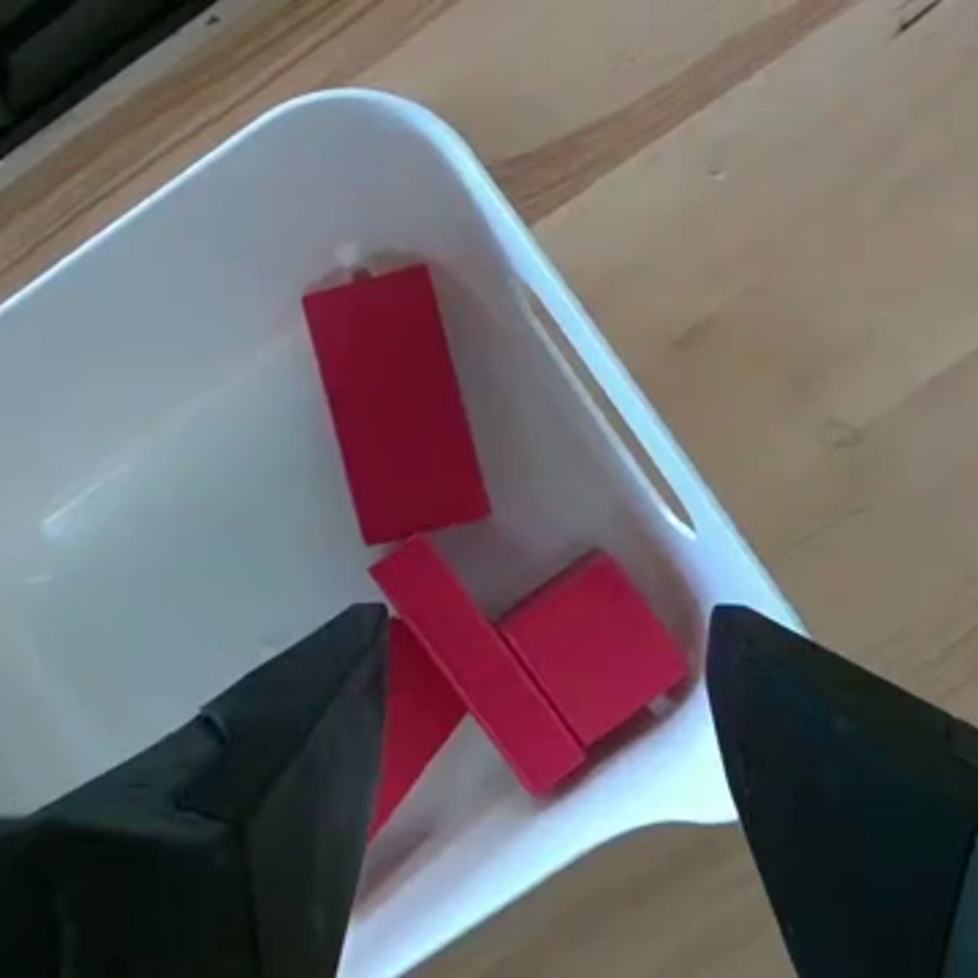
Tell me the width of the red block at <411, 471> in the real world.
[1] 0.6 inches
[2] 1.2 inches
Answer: 2
